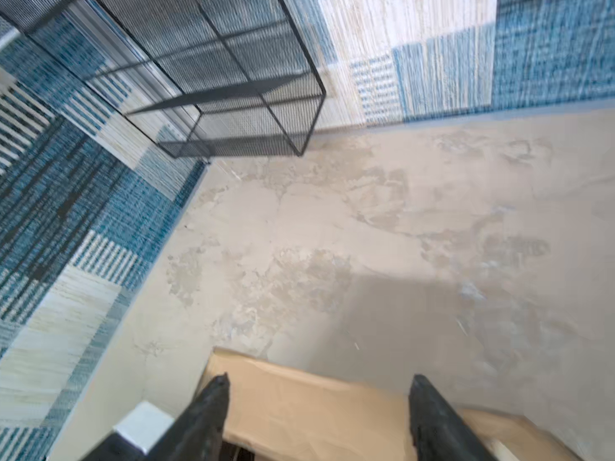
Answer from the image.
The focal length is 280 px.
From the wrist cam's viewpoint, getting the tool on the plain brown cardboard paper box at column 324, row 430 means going down.
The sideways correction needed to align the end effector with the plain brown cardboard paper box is 5 millimeters right.
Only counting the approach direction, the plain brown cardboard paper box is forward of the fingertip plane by 37 millimeters.
